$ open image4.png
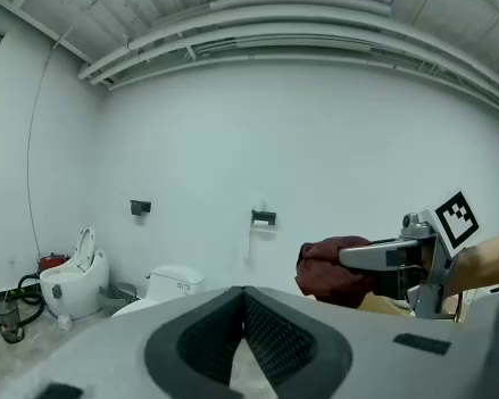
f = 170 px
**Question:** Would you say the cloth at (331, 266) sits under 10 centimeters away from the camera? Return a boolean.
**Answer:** false

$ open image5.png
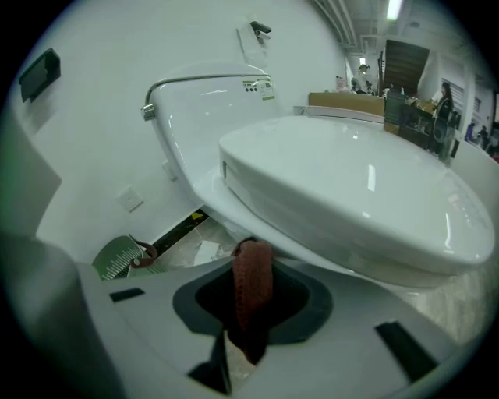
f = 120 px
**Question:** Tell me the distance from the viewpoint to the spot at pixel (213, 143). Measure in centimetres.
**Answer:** 24

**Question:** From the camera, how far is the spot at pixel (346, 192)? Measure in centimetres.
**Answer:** 5

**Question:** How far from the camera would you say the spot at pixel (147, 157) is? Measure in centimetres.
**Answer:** 38

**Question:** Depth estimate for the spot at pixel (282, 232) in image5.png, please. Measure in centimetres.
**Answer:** 11

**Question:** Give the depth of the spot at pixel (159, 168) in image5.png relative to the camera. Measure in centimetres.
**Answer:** 44

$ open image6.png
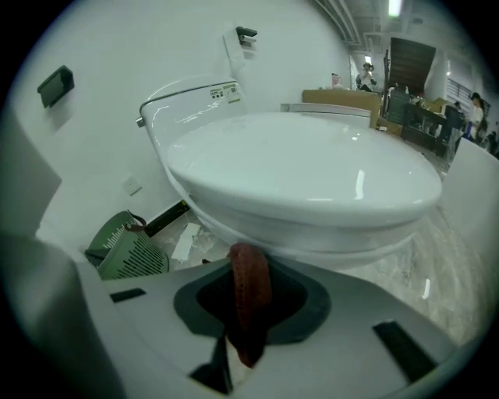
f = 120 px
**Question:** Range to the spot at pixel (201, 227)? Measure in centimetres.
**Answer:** 64

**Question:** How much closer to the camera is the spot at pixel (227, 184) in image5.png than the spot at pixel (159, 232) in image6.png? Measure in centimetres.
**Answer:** 47

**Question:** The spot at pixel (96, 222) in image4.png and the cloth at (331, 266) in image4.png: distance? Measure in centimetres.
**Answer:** 234

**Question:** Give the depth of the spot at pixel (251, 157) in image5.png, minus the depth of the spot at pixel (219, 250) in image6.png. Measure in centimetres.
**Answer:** -42

